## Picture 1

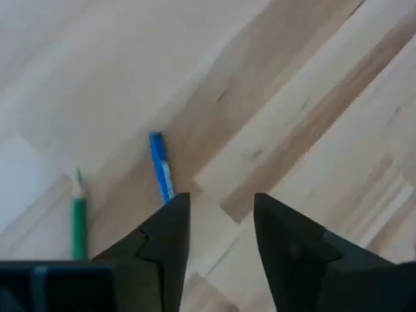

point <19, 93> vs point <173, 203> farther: point <19, 93>
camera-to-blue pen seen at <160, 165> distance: 160 mm
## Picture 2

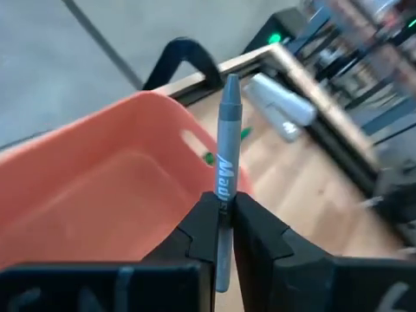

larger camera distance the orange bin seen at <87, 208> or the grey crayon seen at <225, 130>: the orange bin
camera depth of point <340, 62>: 2173 mm
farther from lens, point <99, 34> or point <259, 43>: point <259, 43>
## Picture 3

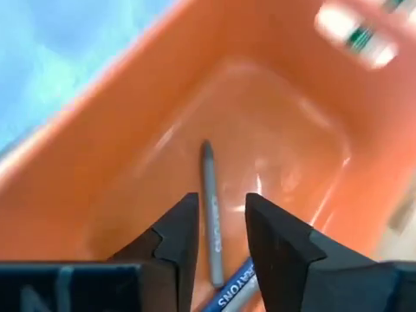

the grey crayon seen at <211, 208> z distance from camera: 172 mm
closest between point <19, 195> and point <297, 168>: point <19, 195>
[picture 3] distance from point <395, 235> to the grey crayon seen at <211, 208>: 133 mm
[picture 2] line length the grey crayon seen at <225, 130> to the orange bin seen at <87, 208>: 206 mm
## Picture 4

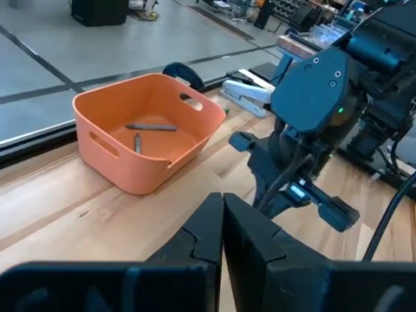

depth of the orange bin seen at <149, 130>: 467 mm
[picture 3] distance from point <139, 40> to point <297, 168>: 132 mm
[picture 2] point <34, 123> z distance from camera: 1185 mm
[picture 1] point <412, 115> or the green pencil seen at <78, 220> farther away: point <412, 115>
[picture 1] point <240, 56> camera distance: 170 mm
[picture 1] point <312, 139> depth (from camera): 187 mm
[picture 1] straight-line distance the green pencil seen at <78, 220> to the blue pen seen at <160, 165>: 55 mm
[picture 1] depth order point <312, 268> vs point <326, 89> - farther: point <326, 89>
